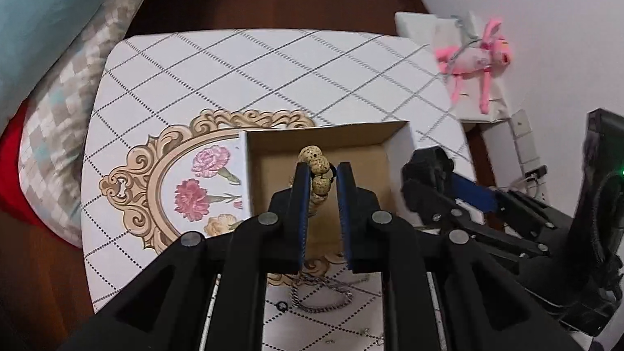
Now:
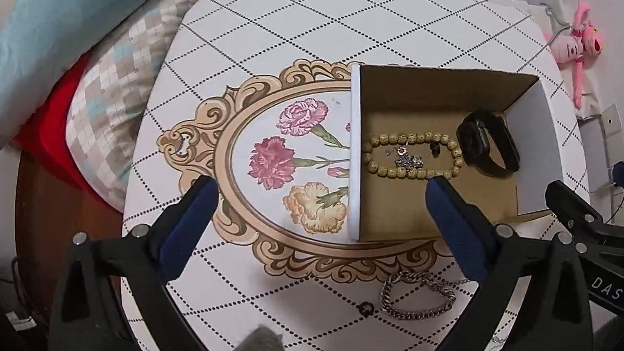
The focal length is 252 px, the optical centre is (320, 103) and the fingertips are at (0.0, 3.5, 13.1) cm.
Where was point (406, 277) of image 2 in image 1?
[306, 281]
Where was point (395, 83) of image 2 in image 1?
[277, 139]
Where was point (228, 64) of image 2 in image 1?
[148, 114]
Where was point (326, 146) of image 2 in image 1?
[231, 185]
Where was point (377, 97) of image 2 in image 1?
[265, 148]
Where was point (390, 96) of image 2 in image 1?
[276, 147]
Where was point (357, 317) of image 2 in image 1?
[277, 313]
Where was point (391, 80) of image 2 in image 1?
[274, 137]
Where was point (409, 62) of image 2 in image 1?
[296, 108]
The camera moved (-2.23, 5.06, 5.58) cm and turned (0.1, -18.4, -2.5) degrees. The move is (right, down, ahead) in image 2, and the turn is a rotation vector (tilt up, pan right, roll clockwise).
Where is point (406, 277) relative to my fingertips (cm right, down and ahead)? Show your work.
Same point in image 1: (306, 281)
Lens distortion: too large to triangulate
Depth: about 16.3 cm
Right of the camera: about 7.1 cm
Down from the camera: about 14.4 cm
Offset = (right, down, depth) - fingertips = (7.1, 14.4, 16.3) - (0.0, 3.5, 13.1) = (7.1, 10.9, 3.2) cm
Between the fingers? no
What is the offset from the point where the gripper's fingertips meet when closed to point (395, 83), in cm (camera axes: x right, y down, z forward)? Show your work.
Same point in image 1: (277, 139)
Lens distortion: small
Without the rotation = (277, 139) rotated by (-0.1, 18.4, 2.5) degrees = (357, 139)
Shift in y = 139 - 83 = 56 px
Pixels from centre = 139 - 103 = 36 px
Depth = (focal length * move down - pixels from centre * move ahead) / shift = (252 * 5.06 - 36 * 5.58) / 56 = (1275.12 - 200.88) / 56 = 1074.24 / 56 = 19.2 cm
Right of the camera: about 6.0 cm
Down from the camera: about -1.6 cm
Offset = (right, down, depth) - fingertips = (6.0, -1.6, 19.2) - (0.0, 3.5, 13.1) = (6.0, -5.1, 6.1) cm
Between the fingers? no
